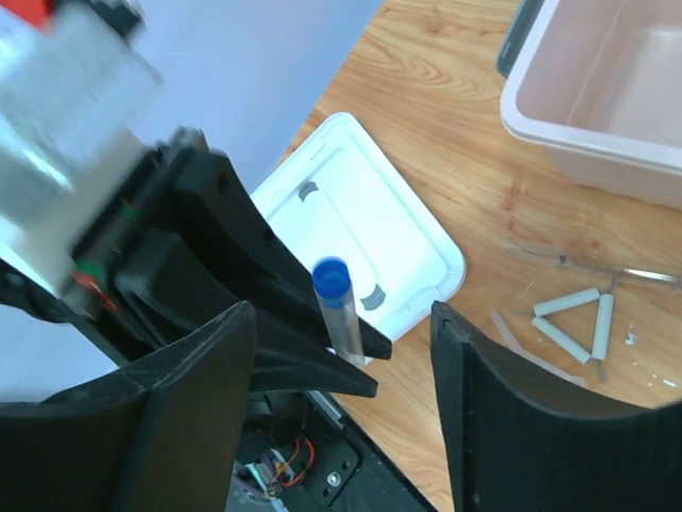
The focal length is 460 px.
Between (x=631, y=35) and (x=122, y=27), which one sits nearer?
(x=122, y=27)

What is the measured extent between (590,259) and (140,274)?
1.255 feet

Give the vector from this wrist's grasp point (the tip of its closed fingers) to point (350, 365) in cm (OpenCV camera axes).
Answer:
(0.3, 2.8, 4.8)

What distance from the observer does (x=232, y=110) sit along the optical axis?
2.044ft

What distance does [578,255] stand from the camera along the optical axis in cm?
40.3

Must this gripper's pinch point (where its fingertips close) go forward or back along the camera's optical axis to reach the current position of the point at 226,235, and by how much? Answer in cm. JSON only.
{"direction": "forward", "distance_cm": 1.9}

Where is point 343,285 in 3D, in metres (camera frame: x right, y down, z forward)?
(0.001, 0.010, 0.152)

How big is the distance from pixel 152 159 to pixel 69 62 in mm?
61

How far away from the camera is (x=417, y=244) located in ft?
1.614

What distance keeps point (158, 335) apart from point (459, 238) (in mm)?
367

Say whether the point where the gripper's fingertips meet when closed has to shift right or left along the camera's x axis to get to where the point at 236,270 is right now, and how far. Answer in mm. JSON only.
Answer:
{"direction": "left", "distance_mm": 42}

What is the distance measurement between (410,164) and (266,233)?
0.373 m

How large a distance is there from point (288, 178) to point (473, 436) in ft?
1.834

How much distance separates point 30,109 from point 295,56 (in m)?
0.590

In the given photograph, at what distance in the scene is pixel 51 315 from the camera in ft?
0.619

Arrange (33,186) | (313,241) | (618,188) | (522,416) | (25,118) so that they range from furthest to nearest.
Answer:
1. (313,241)
2. (618,188)
3. (33,186)
4. (25,118)
5. (522,416)

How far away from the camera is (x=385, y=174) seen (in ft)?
1.770

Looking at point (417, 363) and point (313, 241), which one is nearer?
point (417, 363)

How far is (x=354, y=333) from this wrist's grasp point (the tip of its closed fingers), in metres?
0.039

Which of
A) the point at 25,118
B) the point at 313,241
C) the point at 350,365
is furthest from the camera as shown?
the point at 313,241

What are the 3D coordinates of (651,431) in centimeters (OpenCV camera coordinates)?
(2.8, 1.6, 3.9)

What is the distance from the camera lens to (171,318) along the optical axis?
0.483 feet

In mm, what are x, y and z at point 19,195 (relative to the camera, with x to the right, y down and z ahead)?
(-84, -16, 122)

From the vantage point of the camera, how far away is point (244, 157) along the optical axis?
675 millimetres

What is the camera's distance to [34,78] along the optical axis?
0.321 feet

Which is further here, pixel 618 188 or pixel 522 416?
pixel 618 188

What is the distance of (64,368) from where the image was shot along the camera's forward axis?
2.184ft
